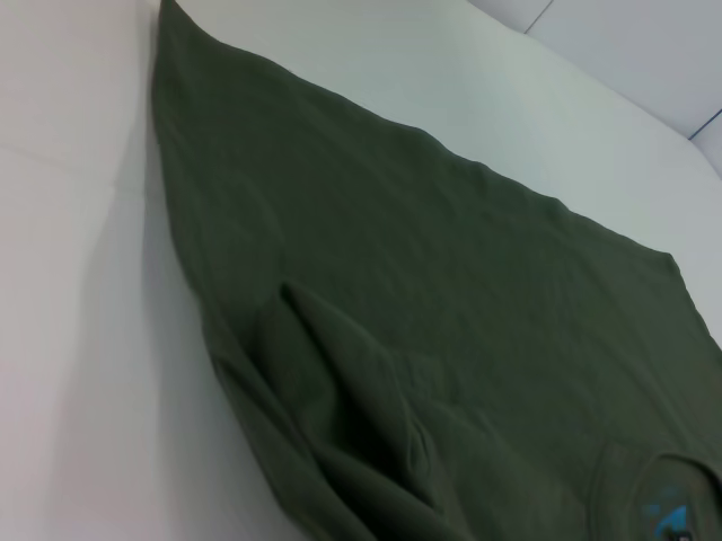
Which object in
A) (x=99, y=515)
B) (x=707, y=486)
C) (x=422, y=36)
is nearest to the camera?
(x=99, y=515)

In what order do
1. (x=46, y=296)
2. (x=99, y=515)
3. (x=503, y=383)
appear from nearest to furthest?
(x=99, y=515), (x=46, y=296), (x=503, y=383)

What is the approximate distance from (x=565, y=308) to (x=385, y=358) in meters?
0.201

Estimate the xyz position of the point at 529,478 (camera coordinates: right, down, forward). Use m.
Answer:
(0.086, 0.100, 0.339)

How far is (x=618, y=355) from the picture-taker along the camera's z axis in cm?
48.2

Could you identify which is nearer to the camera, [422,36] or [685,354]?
[685,354]

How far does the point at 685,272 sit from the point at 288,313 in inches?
20.34

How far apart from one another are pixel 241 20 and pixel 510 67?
0.402m

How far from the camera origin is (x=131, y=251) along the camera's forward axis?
28.9cm

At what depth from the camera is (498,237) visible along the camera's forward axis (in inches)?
19.23

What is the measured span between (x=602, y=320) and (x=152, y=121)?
34.0 cm

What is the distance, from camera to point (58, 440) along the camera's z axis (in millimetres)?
221

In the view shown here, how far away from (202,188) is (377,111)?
217mm

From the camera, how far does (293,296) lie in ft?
1.059

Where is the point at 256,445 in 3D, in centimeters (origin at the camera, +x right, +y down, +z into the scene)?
(-3.6, 6.4, 25.9)

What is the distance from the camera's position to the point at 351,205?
1.321 ft

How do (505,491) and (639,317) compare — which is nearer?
(505,491)

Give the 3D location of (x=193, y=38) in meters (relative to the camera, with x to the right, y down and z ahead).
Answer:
(-0.097, -0.143, 0.418)

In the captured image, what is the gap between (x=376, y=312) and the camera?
0.351 m

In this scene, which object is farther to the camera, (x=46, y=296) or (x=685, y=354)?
(x=685, y=354)

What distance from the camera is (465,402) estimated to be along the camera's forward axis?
0.347 m

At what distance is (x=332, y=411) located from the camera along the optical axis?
0.954ft

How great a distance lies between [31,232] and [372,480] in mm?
165
